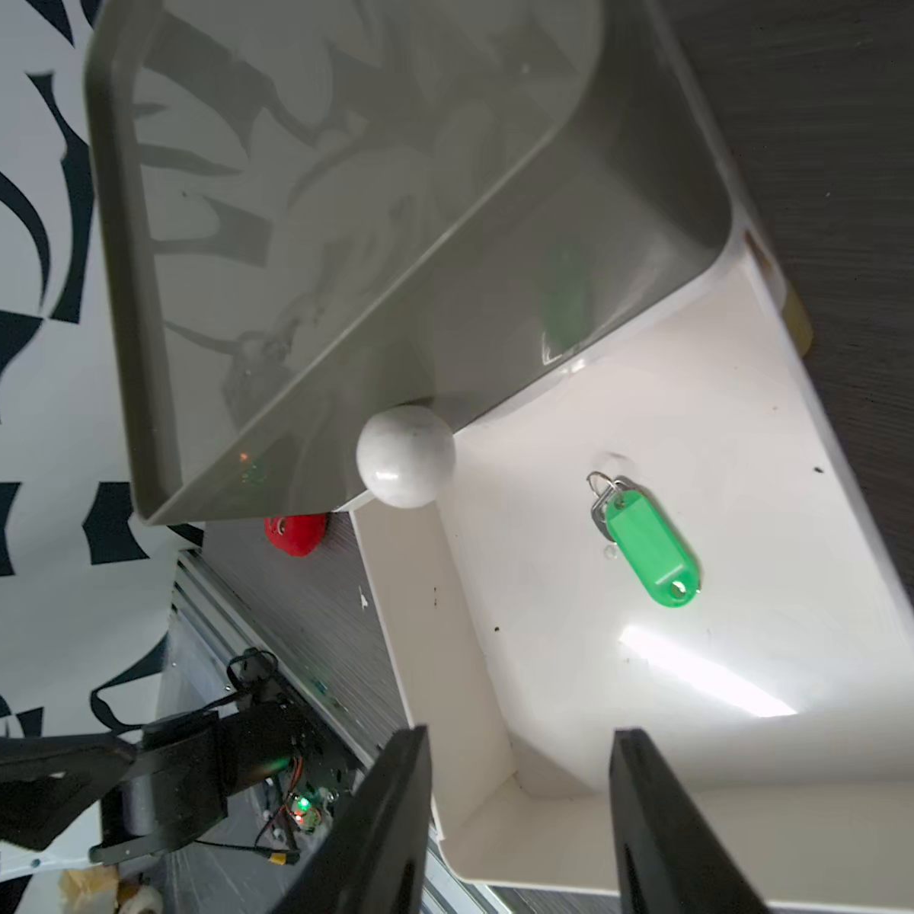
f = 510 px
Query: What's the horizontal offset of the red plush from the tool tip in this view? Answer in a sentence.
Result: Seen from the wrist camera, the red plush is offset from the fingertips by 8.4 in to the left.
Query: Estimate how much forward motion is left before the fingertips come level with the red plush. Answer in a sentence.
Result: The approach-axis offset between the TCP and the red plush is 12.4 in.
